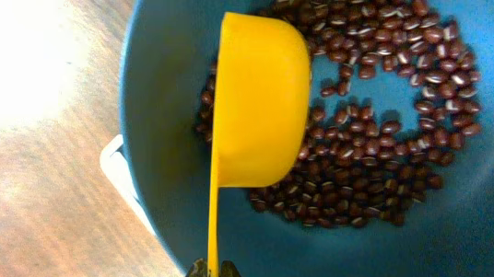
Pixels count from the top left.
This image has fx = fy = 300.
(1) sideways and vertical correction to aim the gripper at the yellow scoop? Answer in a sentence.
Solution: To line the gripper up with the yellow scoop, it should move 1.7 cm to the right and 6.0 cm up.
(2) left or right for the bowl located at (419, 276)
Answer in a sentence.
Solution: To reach the bowl, the hand has to go right.
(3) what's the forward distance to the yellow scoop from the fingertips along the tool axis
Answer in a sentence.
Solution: In the gripper's forward direction, the gap from the tips to the yellow scoop measures 4.1 cm.
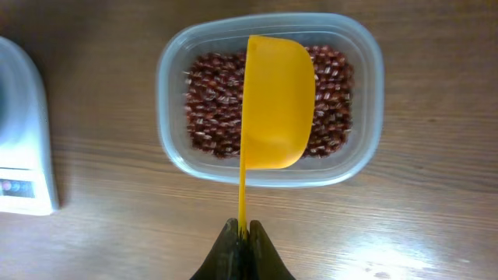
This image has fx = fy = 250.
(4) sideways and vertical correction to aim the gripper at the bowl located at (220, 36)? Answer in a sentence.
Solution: To line the gripper up with the bowl, it should move 2.0 cm to the left and 6.3 cm up.
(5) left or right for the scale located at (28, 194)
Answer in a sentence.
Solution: To reach the scale, the hand has to go left.
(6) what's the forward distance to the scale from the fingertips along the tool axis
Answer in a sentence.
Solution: In the gripper's forward direction, the gap from the tips to the scale measures 18.3 cm.
